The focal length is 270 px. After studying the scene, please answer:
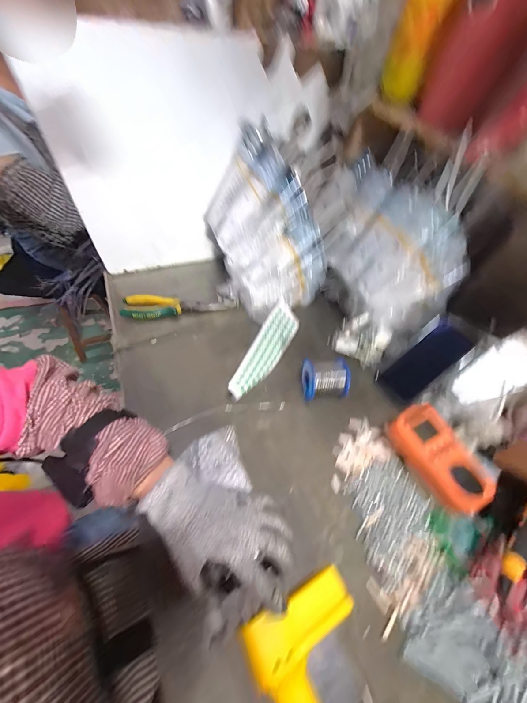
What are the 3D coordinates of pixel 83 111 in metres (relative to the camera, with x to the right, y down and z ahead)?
(-0.398, -0.531, 0.586)

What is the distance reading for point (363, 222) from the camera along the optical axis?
47.6cm

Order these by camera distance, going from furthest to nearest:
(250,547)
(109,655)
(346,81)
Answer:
(346,81)
(109,655)
(250,547)

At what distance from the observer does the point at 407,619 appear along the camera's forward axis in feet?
0.982

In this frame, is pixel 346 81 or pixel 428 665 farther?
pixel 346 81

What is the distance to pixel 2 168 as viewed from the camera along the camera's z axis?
559 millimetres

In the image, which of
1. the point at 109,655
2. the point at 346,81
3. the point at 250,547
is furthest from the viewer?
the point at 346,81

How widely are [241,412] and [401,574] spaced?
286 millimetres

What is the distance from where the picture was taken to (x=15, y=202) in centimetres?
59.6

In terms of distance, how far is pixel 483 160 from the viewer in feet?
1.111

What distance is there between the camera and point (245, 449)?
15.75 inches

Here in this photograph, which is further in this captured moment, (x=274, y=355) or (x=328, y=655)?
(x=274, y=355)

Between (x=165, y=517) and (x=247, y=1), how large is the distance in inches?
44.86

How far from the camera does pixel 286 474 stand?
382 millimetres

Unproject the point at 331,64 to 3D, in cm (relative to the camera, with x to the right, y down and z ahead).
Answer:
(11.6, -49.2, 45.5)

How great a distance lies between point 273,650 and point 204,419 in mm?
262

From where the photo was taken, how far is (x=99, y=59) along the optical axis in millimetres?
440

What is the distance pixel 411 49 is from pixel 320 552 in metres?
0.708

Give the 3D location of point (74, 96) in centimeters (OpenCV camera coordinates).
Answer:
(-39.1, -52.6, 54.9)

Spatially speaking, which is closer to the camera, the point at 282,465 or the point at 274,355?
the point at 282,465

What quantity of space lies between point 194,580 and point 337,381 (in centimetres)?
30.8

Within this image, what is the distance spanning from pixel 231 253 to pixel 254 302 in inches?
3.98

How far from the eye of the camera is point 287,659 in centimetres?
25.9
